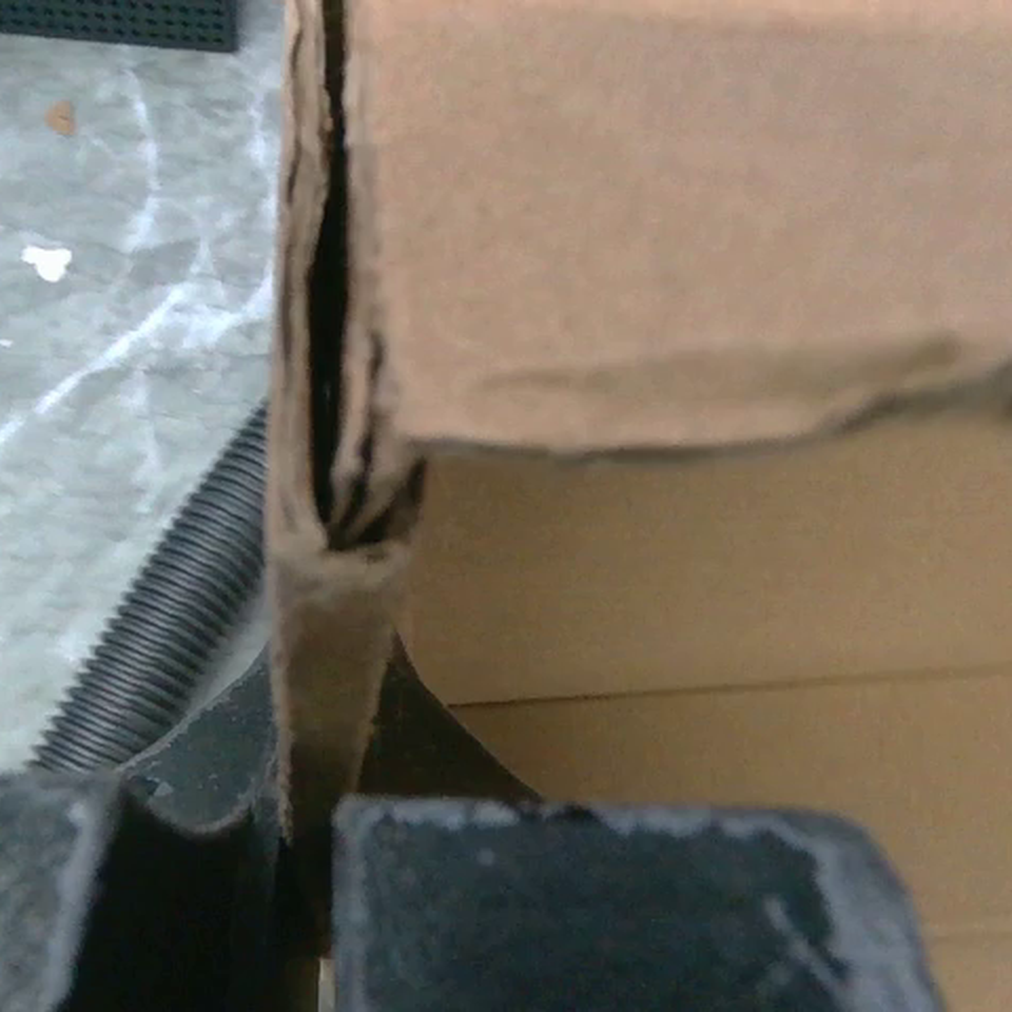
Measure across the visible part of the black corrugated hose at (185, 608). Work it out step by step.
Real size: about 2.3 cm
Opposite edges: (138, 580), (227, 633)
Size in the image = sqrt((227 - 138)^2 + (633 - 580)^2) = 104 px
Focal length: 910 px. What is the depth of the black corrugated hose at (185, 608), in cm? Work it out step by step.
Depth = focal length * real size / size in the image = 910 * 2.3 / 104 = 20.1 cm
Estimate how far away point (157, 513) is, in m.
0.228
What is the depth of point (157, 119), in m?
0.271
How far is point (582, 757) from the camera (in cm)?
20.3
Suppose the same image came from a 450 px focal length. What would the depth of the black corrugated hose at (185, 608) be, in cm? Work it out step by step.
Depth = focal length * real size / size in the image = 450 * 2.3 / 104 = 10.0 cm
